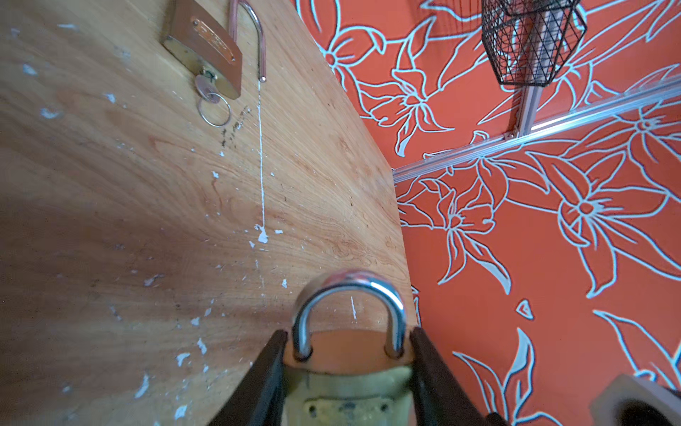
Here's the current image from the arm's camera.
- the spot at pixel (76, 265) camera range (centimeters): 10.1
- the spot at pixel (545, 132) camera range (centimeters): 68.6
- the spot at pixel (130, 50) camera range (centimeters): 14.0
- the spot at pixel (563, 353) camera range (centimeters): 53.3
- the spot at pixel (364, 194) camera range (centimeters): 47.3
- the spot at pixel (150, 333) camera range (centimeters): 11.7
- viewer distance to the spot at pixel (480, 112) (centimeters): 64.7
